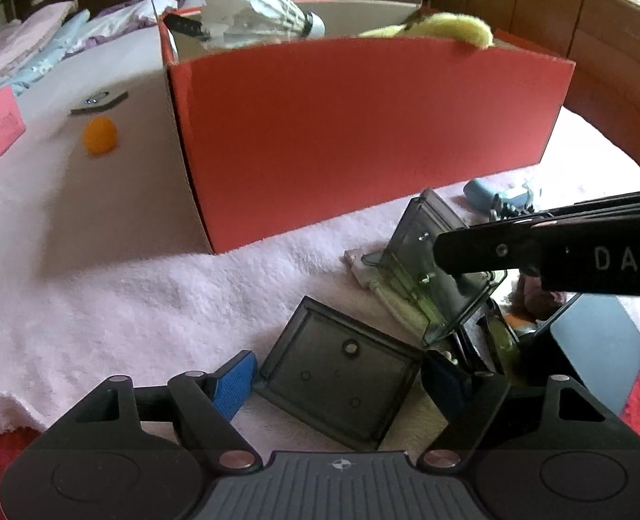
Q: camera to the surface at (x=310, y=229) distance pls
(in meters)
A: I'd say 0.225 meters.
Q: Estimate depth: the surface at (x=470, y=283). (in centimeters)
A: Its depth is about 14.7 centimeters.
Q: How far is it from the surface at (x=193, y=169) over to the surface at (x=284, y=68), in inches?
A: Somewhere around 2.7 inches.
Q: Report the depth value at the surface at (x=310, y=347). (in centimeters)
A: Looks like 15.0 centimeters.
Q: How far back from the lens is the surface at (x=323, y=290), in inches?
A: Approximately 7.6 inches.
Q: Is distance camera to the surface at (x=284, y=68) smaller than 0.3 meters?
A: yes
